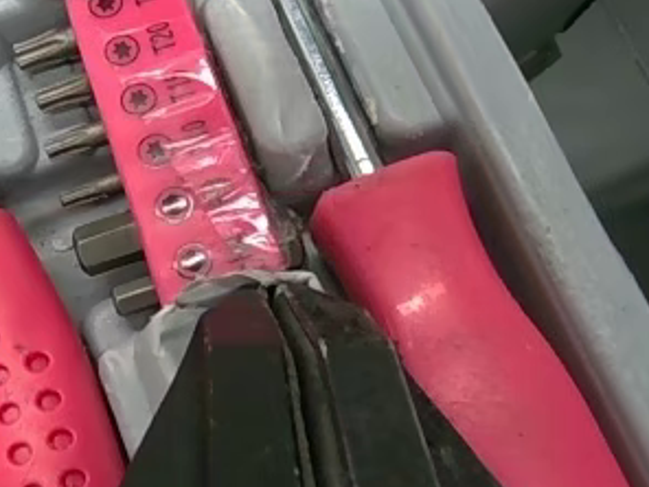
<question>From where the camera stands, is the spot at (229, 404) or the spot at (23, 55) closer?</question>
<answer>The spot at (229, 404)</answer>
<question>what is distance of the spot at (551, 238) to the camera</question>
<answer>0.108 m</answer>
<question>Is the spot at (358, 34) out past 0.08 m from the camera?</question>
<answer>Yes</answer>
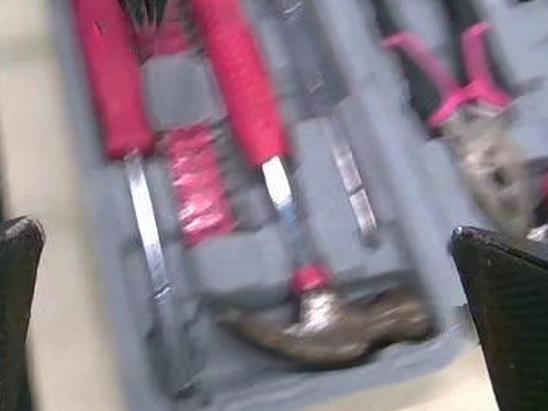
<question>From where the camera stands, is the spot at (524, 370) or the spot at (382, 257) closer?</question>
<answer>The spot at (524, 370)</answer>
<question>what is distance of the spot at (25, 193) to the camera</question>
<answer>0.229 m</answer>
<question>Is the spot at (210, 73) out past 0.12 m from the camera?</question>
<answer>Yes</answer>
